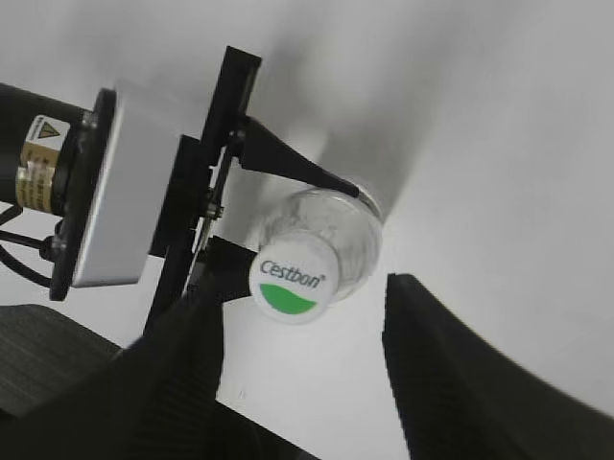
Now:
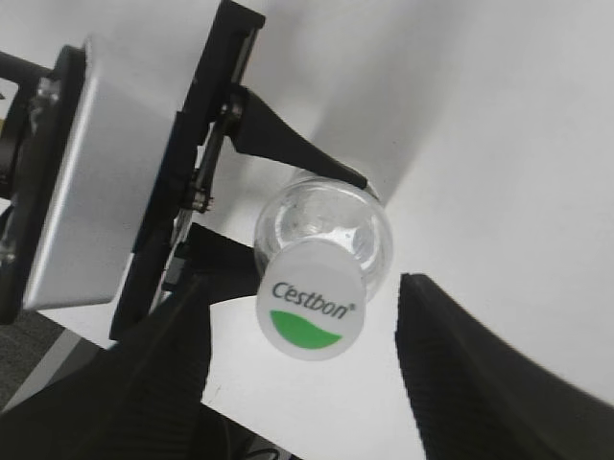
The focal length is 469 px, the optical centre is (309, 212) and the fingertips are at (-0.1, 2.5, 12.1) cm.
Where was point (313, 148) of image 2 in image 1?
[310, 163]
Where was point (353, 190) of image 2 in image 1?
[343, 196]
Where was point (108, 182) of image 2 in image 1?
[132, 182]
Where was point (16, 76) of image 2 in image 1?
[68, 117]
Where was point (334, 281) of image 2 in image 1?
[310, 259]
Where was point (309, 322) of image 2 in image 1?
[290, 291]
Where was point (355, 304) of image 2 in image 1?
[326, 275]
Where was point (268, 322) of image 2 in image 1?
[257, 292]
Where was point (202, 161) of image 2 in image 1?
[217, 179]
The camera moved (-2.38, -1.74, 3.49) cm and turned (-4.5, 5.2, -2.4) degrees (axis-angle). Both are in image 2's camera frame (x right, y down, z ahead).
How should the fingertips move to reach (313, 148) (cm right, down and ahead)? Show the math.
Same point in image 1: (310, 163)
Lens distortion: small
Without the rotation = (310, 163) rotated by (4.5, -5.2, 2.4) degrees = (270, 124)
Parallax in x = 270 − 313 = -43 px
Pixels from centre = 270 − 309 = -39 px
Depth = (focal length × move right − pixels from centre × move ahead) / parallax = (469 × (-2.38) − (-39) × 3.49) / (-43) = (-1116.22 − (-136.11)) / (-43) = -980.11 / (-43) = 22.8 cm
Right of the camera = (x − centre x) × depth / focal length = (313 − 309) × 22.8 / 469 = 0.2 cm
Down from the camera = (y − centre y) × depth / focal length = (148 − 212) × 22.8 / 469 = -3.1 cm
Offset = (right, down, depth) − fingertips = (0.2, -3.1, 22.8) − (-0.1, 2.5, 12.1) = (0.3, -5.6, 10.7) cm
If I closed now, would that point be between the fingertips? no
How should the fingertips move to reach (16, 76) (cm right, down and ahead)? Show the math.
Same point in image 1: (68, 117)
Lens distortion: small
Without the rotation = (68, 117) rotated by (4.5, -5.2, 2.4) degrees = (11, 60)
Parallax in y = 60 − 76 = -16 px
Pixels from centre = 60 − 212 = -152 px
Depth = (focal length × move down − pixels from centre × move ahead) / parallax = (469 × (-1.74) − (-152) × 3.49) / (-16) = (-816.06 − (-530.48)) / (-16) = -285.58 / (-16) = 17.8 cm
Right of the camera ≈ -10.9 cm
Down from the camera ≈ -5.1 cm
Offset = (right, down, depth) − fingertips = (-10.9, -5.1, 17.8) − (-0.1, 2.5, 12.1) = (-10.8, -7.6, 5.7) cm
If I closed now, would that point be between the fingertips? no
